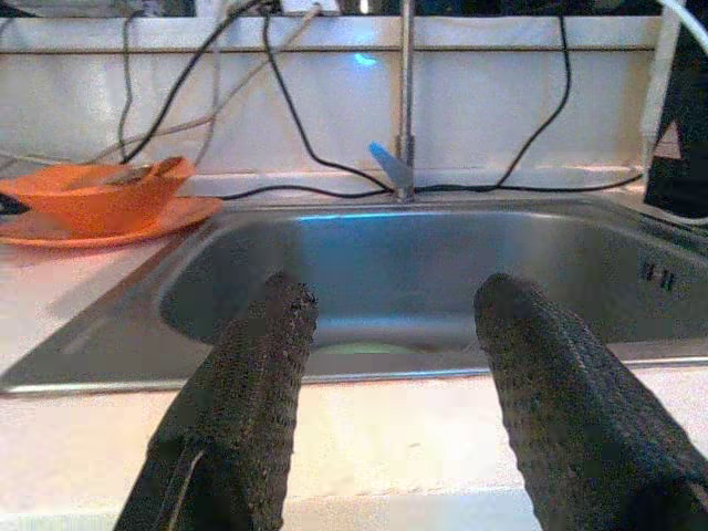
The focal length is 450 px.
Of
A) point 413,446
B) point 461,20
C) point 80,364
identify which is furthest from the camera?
point 461,20

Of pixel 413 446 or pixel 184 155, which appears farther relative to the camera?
pixel 184 155

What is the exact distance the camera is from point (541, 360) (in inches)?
2.88

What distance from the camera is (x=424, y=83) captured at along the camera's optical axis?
63.7cm

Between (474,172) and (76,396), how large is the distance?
23.64 inches

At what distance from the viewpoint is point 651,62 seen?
0.629 metres

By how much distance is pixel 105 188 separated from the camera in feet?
1.437

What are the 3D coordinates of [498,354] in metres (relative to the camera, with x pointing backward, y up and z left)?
(-0.092, -0.018, -0.029)

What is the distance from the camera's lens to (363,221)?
60.0 centimetres

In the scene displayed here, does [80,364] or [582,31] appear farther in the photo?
[582,31]

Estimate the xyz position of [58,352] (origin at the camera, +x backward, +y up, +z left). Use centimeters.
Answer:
(-25.6, -5.0, 17.0)

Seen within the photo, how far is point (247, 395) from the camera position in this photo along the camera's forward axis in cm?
6.5

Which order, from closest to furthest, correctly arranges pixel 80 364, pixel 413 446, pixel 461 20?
pixel 413 446 < pixel 80 364 < pixel 461 20

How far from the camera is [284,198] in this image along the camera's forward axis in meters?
0.658

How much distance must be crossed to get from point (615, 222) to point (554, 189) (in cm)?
16.7

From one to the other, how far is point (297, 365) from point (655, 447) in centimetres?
5.8

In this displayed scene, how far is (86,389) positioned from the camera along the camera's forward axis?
0.221m

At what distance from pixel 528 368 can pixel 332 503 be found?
0.368 ft

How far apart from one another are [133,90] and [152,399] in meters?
0.533

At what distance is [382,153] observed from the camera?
577 mm

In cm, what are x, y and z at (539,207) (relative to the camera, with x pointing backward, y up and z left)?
(-60.7, 7.8, -24.7)

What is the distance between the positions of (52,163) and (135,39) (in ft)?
0.696

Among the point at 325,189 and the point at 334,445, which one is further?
the point at 325,189
